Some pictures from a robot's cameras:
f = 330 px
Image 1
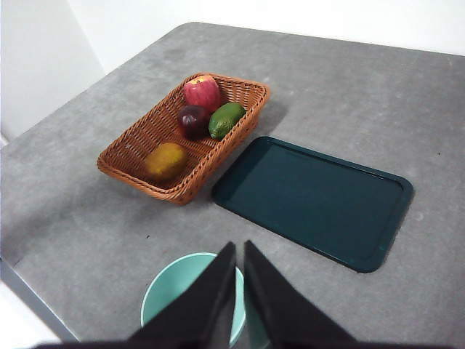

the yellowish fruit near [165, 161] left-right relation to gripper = Left.
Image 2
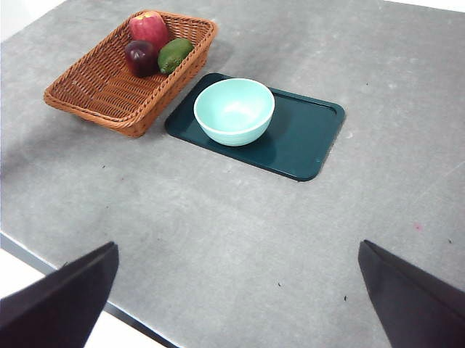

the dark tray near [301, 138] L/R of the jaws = Right.
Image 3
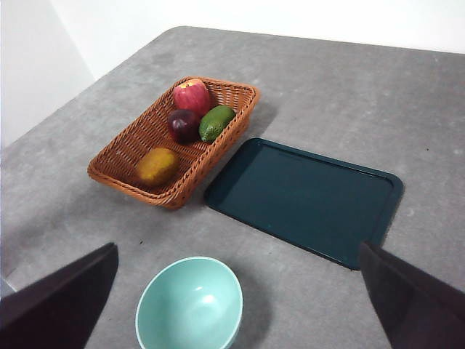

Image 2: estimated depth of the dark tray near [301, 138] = 50.6 cm.
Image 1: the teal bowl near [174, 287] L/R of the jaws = Left.
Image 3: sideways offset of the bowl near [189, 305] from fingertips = 6.1 cm left.
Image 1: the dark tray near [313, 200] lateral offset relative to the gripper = 11.0 cm right.
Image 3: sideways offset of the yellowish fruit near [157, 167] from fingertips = 13.0 cm left.
